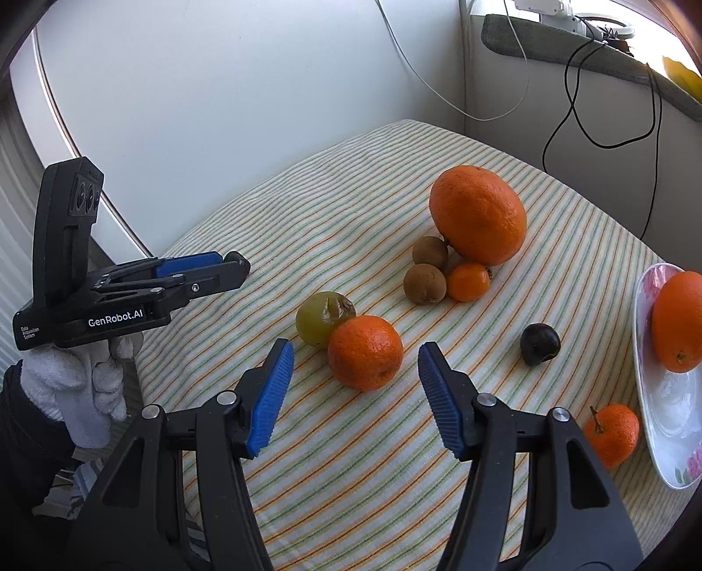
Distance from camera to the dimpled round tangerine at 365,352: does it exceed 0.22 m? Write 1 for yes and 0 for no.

0

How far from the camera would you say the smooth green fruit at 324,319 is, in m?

0.142 m

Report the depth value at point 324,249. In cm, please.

21.1 cm

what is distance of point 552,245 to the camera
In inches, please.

6.8 in

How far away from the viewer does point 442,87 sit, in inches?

15.2 in

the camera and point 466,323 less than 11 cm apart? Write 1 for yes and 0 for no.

0

